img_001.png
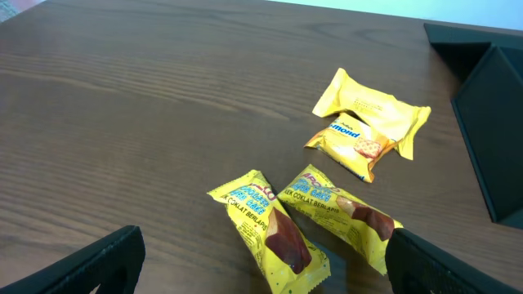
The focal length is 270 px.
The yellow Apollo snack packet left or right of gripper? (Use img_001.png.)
right
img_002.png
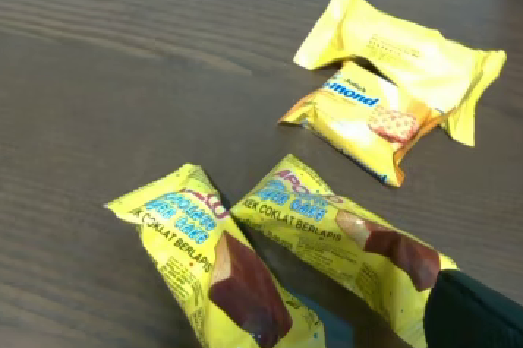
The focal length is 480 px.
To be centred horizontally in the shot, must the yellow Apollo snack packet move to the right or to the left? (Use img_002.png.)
left
